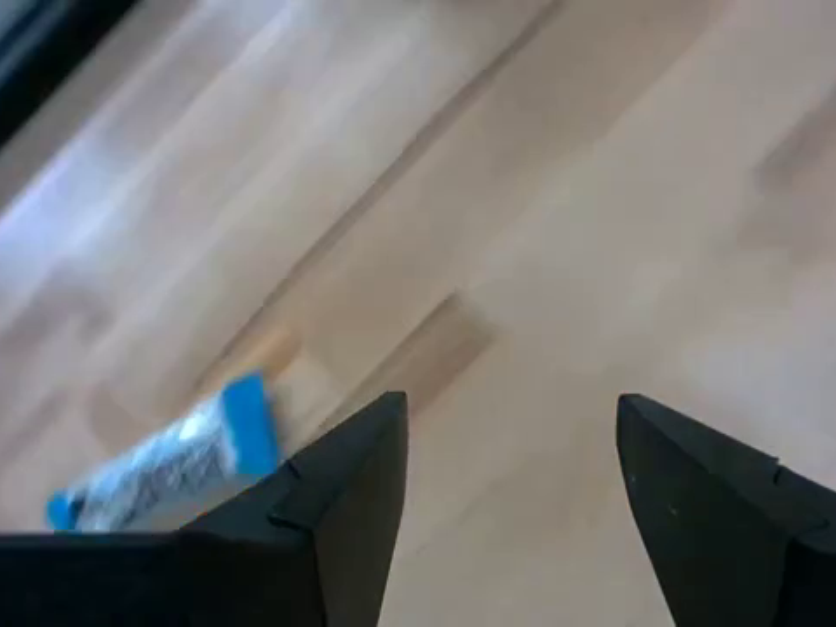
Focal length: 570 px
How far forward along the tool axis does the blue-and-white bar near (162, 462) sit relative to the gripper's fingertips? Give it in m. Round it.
The blue-and-white bar near (162, 462): 0.07 m.
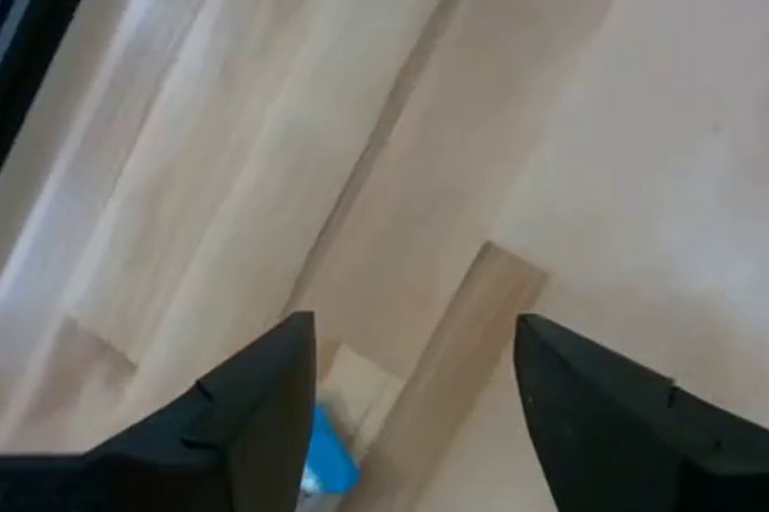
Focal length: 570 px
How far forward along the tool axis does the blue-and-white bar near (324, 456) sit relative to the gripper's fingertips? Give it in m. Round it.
The blue-and-white bar near (324, 456): 0.05 m.
